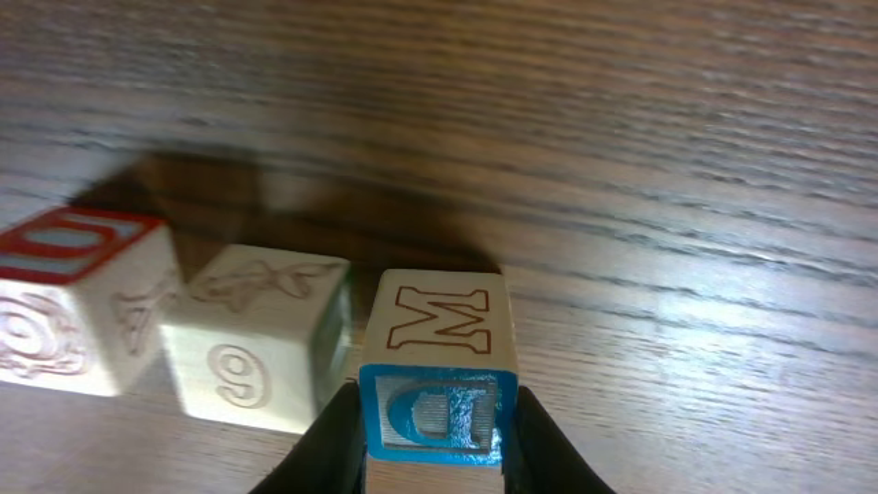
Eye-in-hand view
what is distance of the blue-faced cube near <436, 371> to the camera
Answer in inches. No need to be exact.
3
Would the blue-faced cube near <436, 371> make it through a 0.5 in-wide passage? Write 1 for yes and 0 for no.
0
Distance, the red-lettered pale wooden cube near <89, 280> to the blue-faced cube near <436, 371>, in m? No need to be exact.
0.07
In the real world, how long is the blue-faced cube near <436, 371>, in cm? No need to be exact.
4
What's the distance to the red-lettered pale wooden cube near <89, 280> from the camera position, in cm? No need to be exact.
9
